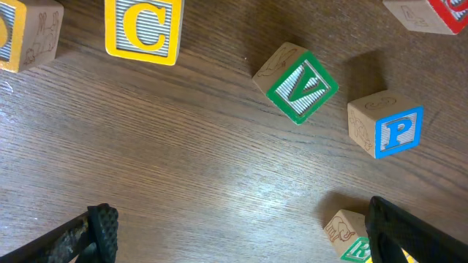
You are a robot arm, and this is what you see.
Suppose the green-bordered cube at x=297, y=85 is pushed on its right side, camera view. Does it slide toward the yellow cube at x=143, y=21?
yes
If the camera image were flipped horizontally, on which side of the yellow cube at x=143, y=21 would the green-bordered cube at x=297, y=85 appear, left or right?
left
